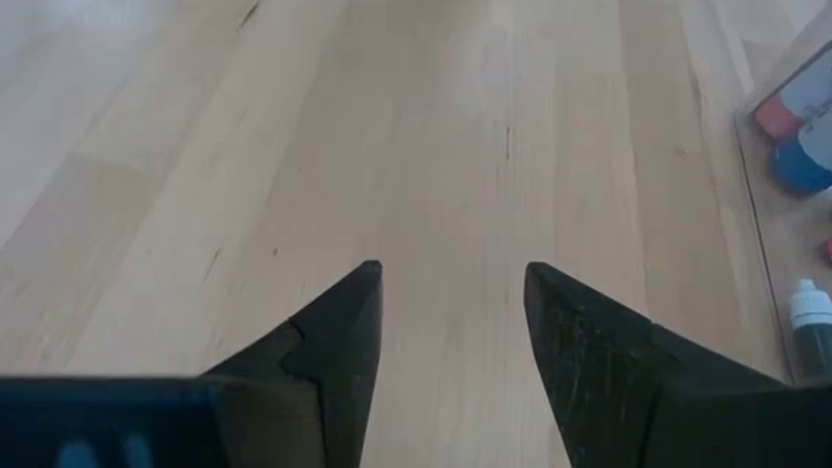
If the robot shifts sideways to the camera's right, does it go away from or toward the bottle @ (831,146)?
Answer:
Toward
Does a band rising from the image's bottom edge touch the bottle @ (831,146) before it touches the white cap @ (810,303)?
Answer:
No
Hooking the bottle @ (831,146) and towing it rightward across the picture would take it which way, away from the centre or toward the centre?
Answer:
Away from the centre
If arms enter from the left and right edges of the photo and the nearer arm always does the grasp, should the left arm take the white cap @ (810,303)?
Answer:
No
